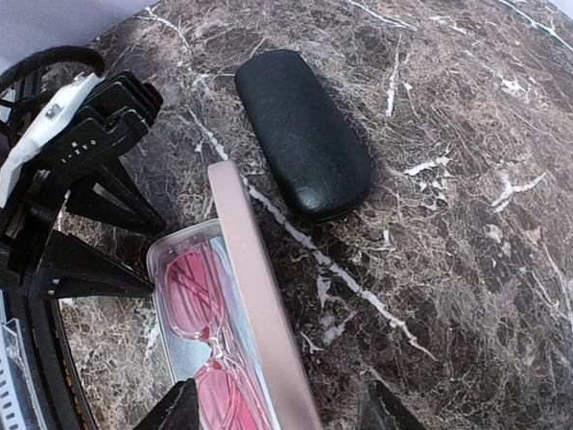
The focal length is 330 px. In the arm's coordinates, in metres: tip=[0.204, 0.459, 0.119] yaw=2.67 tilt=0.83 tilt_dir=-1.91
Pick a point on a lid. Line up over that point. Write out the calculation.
Lid: pixel (278, 352)
Where the gripper would land: (288, 388)
Gap right in the image ≈ -0.004 m
Gap up in the image ≈ 0.015 m
Image right, in the arm's axes = (cos(yaw), sin(yaw)) = (cos(2.67), sin(2.67)) = (-0.891, 0.454)
Image up, in the arm's axes = (-sin(yaw), cos(yaw)) = (-0.454, -0.891)
Move = gap right × image right + gap up × image up = -0.004 × (-0.891, 0.454) + 0.015 × (-0.454, -0.891) = (-0.003, -0.015) m
New position = tip + move = (0.204, 0.459) + (-0.003, -0.015) = (0.201, 0.444) m
Distance to move = √((-0.003)² + (-0.015)²) = 0.015 m
Lined up to begin with (within 0.02 m)? 0.015 < 0.02, so yes
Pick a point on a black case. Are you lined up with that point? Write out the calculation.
Black case: pixel (319, 162)
Where the gripper would land: (288, 388)
Gap right in the image ≈ 0.016 m
Gap up in the image ≈ 0.126 m
Image right, in the arm's axes = (cos(yaw), sin(yaw)) = (cos(2.67), sin(2.67)) = (-0.891, 0.454)
Image up, in the arm's axes = (-sin(yaw), cos(yaw)) = (-0.454, -0.891)
Move = gap right × image right + gap up × image up = 0.016 × (-0.891, 0.454) + 0.126 × (-0.454, -0.891) = (-0.071, -0.105) m
New position = tip + move = (0.204, 0.459) + (-0.071, -0.105) = (0.133, 0.354) m
Distance to move = √((-0.071)² + (-0.105)²) = 0.127 m
Lined up (within 0.02 m)? 0.127 ≥ 0.02, so no
